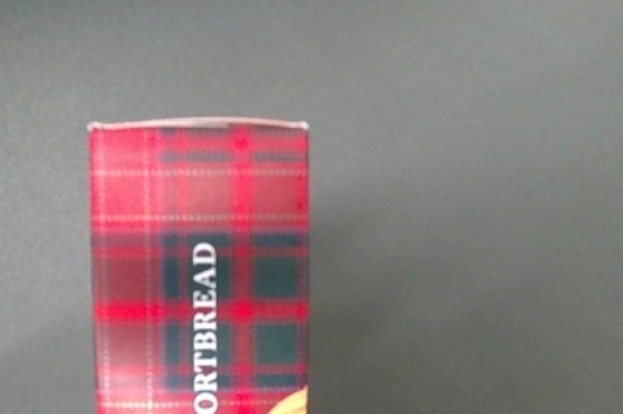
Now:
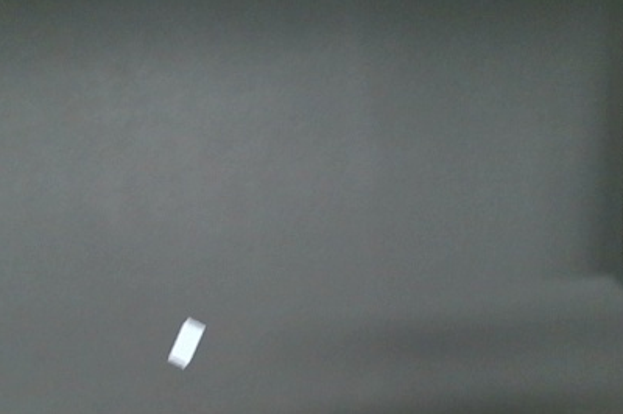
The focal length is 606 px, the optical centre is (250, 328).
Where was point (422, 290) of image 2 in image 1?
[485, 241]
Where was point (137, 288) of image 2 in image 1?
[74, 409]
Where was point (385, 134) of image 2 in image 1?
[349, 39]
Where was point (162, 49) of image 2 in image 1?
out of view
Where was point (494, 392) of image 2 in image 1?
out of view
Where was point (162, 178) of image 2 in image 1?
[45, 229]
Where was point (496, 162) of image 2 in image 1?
[517, 21]
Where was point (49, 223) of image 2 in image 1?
out of view
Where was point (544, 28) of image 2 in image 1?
out of view
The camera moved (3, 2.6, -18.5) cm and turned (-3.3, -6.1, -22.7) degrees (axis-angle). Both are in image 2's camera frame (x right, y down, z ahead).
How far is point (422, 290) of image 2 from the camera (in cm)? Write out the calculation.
In image 1: (485, 241)
Lens distortion: small
Without the rotation = (485, 241) rotated by (3.3, 6.1, 22.7) degrees = (586, 317)
Disparity in x = 586 - 422 = 164 px
Pixels from centre = 586 - 250 = 336 px
Depth = (focal length · move right - pixels from centre · move ahead) / disparity = (606 · 3 - 336 · (-18.5)) / 164 = (1818 - (-6216)) / 164 = 8034 / 164 = 49.0 cm
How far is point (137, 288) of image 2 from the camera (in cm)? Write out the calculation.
In image 1: (74, 409)
Lens distortion: small
Without the rotation = (74, 409) rotated by (3.3, 6.1, 22.7) degrees = (131, 313)
Disparity in y = 313 - 288 = 25 px
Pixels from centre = 313 - 328 = -15 px
Depth = (focal length · move down - pixels from centre · move ahead) / disparity = (606 · 2.6 - (-15) · (-18.5)) / 25 = (1575.6 - 277.5) / 25 = 1298.1 / 25 = 51.9 cm
